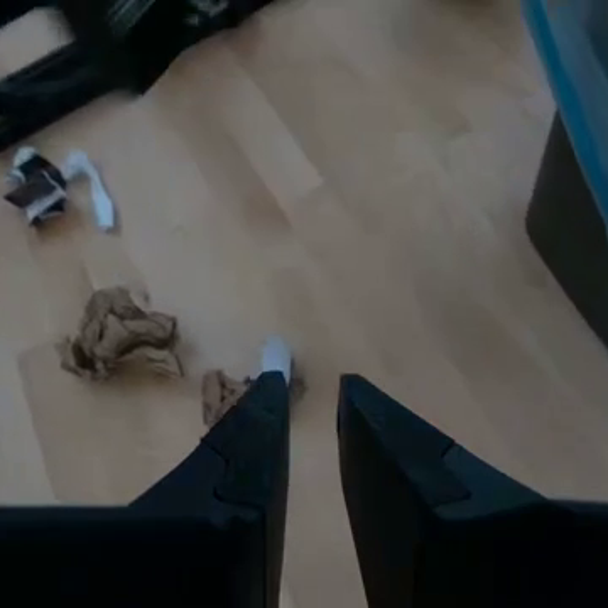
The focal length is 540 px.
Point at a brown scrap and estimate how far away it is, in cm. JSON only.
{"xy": [127, 336], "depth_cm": 41.9}
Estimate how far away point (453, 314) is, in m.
0.398
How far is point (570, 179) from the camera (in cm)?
31.6
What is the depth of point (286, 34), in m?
0.568
